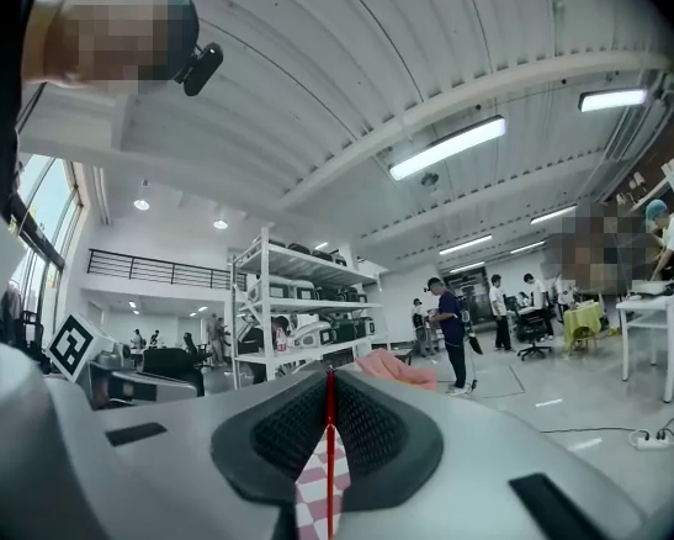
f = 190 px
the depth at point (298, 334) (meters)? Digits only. 1.80
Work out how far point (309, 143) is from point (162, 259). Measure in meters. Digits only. 6.91
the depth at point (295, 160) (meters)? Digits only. 1.88
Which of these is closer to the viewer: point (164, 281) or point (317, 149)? point (317, 149)
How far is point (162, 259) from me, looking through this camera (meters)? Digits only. 5.12
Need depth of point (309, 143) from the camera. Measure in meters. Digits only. 1.69
